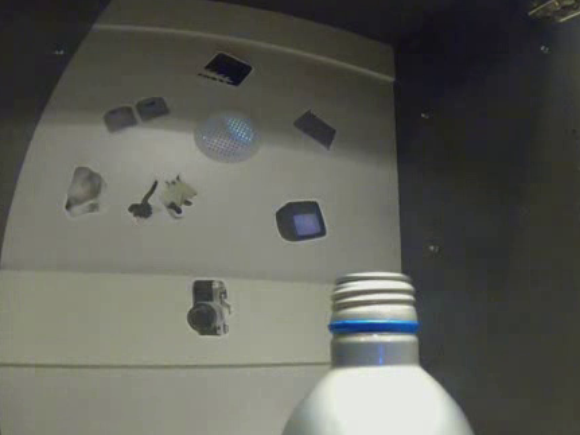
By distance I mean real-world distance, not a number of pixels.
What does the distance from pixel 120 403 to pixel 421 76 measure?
0.43 metres

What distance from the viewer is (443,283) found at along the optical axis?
1.043ft

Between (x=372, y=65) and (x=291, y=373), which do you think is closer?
(x=291, y=373)

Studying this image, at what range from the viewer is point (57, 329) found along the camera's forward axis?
25.6 centimetres

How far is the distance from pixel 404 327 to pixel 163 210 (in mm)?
256

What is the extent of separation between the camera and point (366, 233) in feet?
1.25

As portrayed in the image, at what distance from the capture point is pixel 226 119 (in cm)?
38.1

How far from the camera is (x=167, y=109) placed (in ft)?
1.20

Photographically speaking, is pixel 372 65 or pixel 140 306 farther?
pixel 372 65

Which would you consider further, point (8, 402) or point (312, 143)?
point (312, 143)

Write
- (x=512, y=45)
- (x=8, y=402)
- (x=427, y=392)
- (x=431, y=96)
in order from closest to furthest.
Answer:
(x=427, y=392) < (x=8, y=402) < (x=512, y=45) < (x=431, y=96)

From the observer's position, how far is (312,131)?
0.41m

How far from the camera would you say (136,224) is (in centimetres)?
31.4

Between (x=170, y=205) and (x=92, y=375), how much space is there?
15.2 cm

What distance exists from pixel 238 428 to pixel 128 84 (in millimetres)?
343

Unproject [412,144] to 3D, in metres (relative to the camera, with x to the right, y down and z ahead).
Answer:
(0.115, -0.085, 0.407)

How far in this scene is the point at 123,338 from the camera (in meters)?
0.27

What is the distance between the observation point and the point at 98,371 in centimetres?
25.7

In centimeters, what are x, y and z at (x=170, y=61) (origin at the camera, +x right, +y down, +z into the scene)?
(-12.0, -17.8, 38.7)

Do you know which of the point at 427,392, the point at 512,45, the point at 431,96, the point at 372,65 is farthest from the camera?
the point at 372,65

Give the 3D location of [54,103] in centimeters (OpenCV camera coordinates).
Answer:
(-21.0, -13.0, 33.3)

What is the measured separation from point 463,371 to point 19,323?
1.055ft

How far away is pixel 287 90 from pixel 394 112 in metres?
0.12
